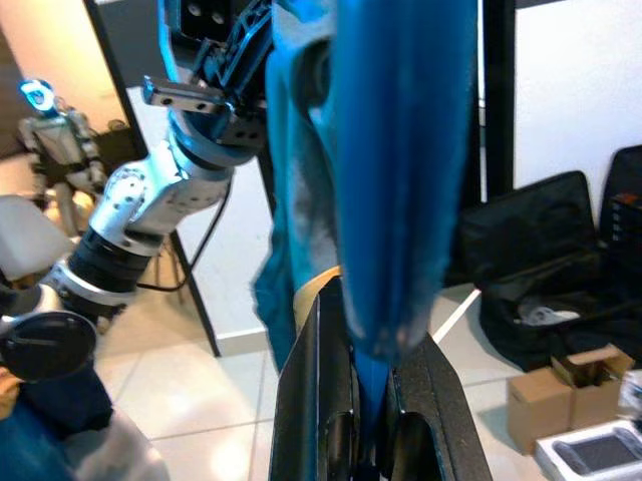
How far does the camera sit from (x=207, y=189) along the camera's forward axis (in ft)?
1.004

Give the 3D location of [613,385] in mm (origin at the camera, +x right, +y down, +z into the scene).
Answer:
(669, 341, 920)

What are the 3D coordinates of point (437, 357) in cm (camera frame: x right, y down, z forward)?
(2.3, 2.4, 8.0)

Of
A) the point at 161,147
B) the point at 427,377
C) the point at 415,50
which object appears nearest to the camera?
the point at 415,50

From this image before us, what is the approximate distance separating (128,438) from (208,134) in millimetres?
743

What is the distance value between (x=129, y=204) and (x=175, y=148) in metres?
0.072

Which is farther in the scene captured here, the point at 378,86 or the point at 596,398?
the point at 596,398

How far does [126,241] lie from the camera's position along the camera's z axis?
0.335m

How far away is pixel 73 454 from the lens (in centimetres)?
72.4

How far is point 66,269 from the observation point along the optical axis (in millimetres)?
344

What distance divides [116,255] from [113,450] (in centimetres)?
60.7

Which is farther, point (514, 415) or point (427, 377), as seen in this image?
point (514, 415)

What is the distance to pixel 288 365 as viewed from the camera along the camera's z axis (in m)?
0.083

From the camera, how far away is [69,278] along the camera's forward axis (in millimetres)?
341

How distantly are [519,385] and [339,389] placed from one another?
104.7 centimetres

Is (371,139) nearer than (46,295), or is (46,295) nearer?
(371,139)

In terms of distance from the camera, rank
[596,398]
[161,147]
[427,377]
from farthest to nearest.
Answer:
[596,398]
[161,147]
[427,377]

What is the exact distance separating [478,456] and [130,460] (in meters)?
0.862

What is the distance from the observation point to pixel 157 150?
0.999 feet

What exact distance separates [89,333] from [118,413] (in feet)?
1.842

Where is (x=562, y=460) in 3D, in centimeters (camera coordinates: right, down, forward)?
(54.6, 50.7, 91.1)

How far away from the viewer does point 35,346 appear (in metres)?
0.323

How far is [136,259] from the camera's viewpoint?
0.346 m
